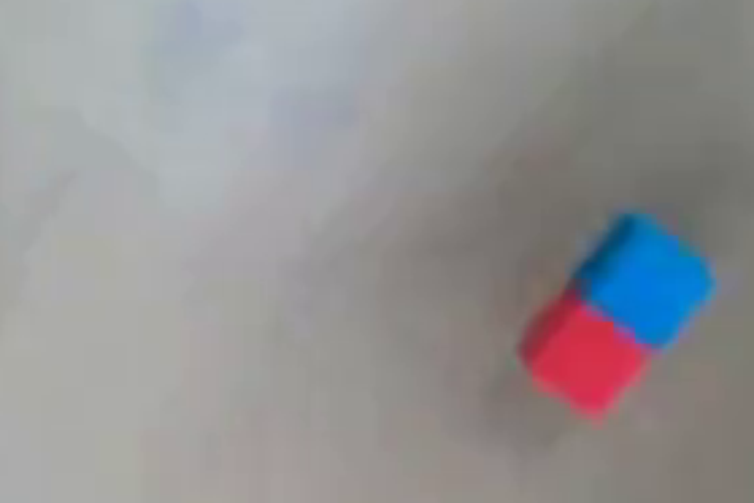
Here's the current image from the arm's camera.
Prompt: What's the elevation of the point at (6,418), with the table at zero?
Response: about 0.000 m

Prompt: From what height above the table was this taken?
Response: about 0.415 m

